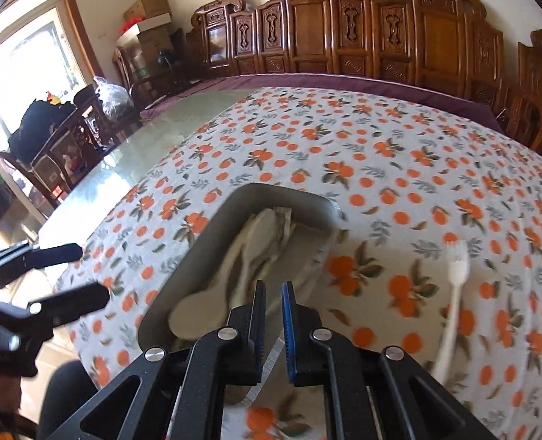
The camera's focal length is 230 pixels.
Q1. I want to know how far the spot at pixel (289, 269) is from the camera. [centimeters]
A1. It's about 23.6 cm away.

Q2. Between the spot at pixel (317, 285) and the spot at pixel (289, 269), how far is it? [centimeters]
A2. Somewhere around 3.4 cm.

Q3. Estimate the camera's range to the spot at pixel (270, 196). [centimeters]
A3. Roughly 25.9 cm from the viewpoint.

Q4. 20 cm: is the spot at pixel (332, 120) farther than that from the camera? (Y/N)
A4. Y

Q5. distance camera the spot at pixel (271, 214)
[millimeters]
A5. Maybe 257 mm.

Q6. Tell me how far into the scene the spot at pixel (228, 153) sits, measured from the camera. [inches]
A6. It's roughly 16.4 in from the lens.

